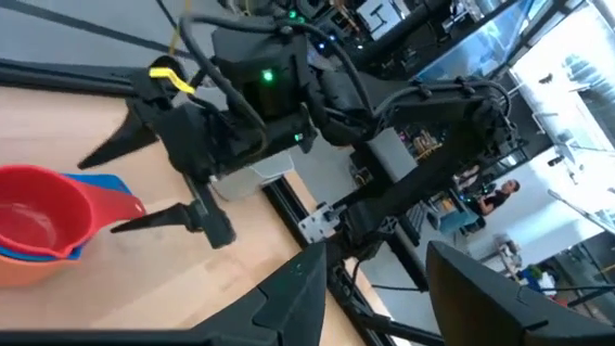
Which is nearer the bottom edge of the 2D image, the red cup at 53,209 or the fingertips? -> The fingertips.
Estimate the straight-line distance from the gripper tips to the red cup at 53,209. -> 30.3 centimetres.
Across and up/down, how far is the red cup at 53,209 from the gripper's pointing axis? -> 24.8 centimetres left, then 5.0 centimetres down.
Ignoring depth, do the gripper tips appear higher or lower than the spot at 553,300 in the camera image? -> Higher.
